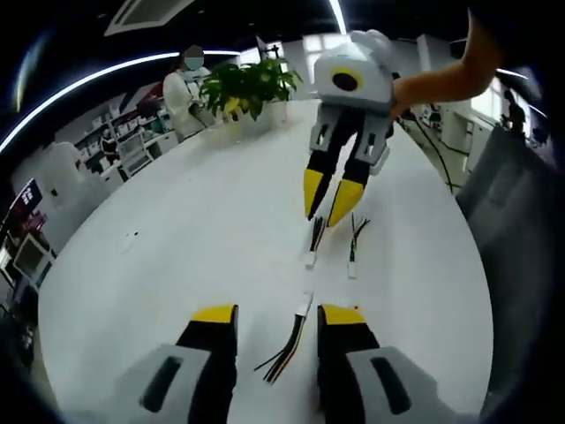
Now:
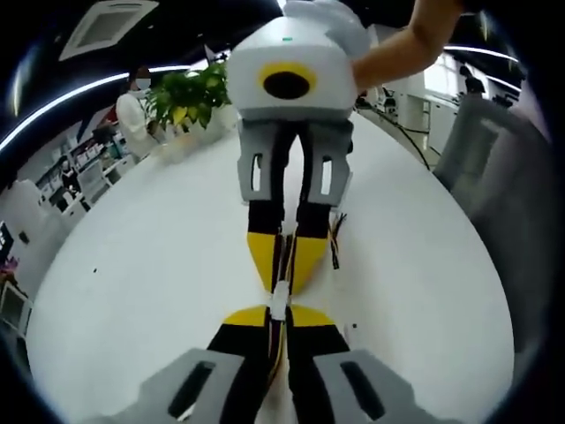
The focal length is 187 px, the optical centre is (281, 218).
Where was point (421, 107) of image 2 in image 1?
[465, 126]
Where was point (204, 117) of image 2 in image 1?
[254, 110]
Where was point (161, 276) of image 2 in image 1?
[204, 245]
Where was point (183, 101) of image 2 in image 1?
[235, 91]
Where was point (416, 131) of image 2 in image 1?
[456, 150]
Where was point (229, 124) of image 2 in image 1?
[279, 119]
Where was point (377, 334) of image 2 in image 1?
[371, 319]
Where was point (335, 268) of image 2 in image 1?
[351, 261]
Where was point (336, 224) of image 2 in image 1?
[359, 227]
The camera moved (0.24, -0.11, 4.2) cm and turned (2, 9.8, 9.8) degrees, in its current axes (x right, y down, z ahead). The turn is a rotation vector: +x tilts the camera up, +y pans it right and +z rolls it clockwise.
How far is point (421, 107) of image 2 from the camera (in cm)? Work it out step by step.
In image 1: (465, 126)
Lens distortion: too large to triangulate
Depth: about 207.6 cm
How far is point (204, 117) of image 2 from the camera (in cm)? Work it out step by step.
In image 1: (254, 110)
Lens distortion: too large to triangulate
Depth: about 49.3 cm
